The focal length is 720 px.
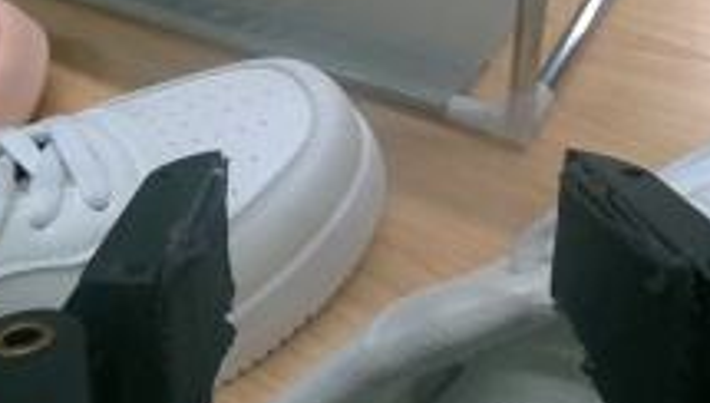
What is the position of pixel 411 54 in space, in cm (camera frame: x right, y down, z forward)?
(2.5, -6.7, 32.2)

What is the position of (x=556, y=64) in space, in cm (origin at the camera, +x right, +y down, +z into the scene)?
(8.5, -5.8, 30.3)

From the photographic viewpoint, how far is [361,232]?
23.9cm

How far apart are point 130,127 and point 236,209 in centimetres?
4.3

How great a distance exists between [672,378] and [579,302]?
0.067ft

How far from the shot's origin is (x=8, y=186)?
18.2cm

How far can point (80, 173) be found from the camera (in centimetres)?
19.2

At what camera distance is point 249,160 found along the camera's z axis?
0.700ft

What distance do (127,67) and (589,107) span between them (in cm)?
21.2

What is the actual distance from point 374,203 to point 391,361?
0.424 ft

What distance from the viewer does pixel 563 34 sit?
31.8 centimetres

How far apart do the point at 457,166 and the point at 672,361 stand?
20.7 cm

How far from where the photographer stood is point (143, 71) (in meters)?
0.34

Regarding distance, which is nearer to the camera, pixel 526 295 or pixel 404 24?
pixel 526 295

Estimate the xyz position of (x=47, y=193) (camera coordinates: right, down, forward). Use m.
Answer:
(-0.080, -0.002, 0.184)

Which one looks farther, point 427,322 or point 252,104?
point 252,104

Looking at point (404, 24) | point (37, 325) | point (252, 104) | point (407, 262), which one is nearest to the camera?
point (37, 325)

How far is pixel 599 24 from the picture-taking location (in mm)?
327

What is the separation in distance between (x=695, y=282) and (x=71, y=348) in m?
0.06

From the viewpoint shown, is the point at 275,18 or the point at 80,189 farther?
the point at 275,18

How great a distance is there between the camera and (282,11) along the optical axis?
35.3cm

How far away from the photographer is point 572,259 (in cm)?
9.4

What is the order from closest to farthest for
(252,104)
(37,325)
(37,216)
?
(37,325), (37,216), (252,104)
